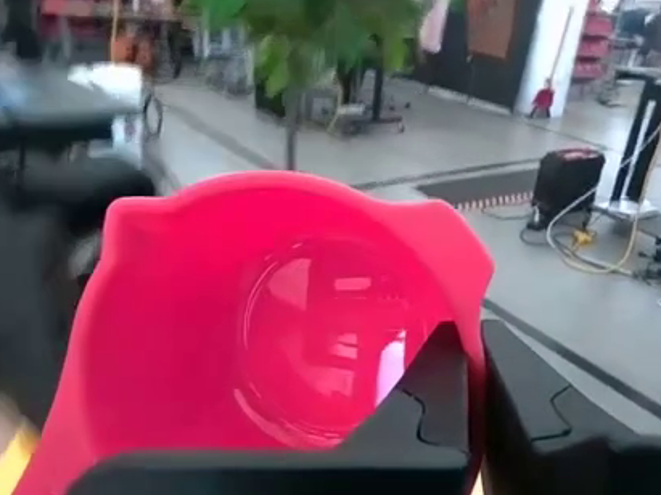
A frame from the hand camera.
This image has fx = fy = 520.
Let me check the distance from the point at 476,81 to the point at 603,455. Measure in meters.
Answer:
~5.92 m.
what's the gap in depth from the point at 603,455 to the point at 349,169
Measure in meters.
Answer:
~4.20 m.
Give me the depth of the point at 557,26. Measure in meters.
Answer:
~4.77 m.
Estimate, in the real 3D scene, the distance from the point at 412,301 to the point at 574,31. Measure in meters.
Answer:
~5.46 m.
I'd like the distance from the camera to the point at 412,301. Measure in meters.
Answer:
~0.14 m.
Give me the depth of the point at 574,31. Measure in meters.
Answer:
~4.65 m.
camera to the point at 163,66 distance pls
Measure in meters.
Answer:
~5.68 m.
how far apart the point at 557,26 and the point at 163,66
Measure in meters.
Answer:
~3.97 m.
